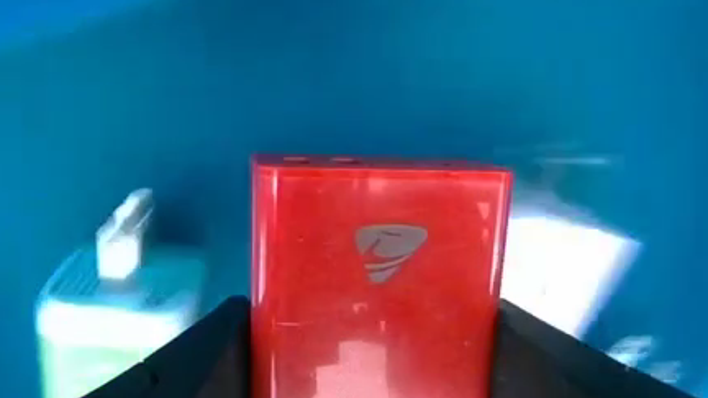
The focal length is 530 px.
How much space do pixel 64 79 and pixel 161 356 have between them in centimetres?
8.0

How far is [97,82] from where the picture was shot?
123mm

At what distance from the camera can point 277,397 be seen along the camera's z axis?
8.7 centimetres

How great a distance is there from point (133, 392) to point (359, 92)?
0.093 meters

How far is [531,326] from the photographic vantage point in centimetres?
9.1

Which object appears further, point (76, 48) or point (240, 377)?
point (76, 48)

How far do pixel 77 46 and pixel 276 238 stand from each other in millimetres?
75

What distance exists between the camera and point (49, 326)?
0.106m

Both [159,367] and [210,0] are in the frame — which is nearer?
[159,367]

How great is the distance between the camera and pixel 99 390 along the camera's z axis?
0.063m

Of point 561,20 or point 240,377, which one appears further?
point 561,20

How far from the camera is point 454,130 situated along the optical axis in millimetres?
143

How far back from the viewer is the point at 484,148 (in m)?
0.146

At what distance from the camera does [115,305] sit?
0.360ft

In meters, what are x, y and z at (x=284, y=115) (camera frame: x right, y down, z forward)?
(-0.018, -0.021, 0.134)

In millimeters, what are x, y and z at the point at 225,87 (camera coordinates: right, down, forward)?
(-31, -27, 129)

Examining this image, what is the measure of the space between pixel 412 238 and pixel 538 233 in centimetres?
8.2

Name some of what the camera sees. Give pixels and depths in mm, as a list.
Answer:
- red charger block (376, 313): 90 mm
